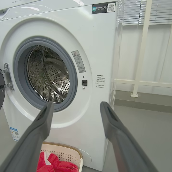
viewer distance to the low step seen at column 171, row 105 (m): 1.11
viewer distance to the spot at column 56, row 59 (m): 0.73
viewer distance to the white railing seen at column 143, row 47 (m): 1.03
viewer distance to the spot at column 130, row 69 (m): 1.20
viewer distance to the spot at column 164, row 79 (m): 1.18
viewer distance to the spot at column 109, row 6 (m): 0.33
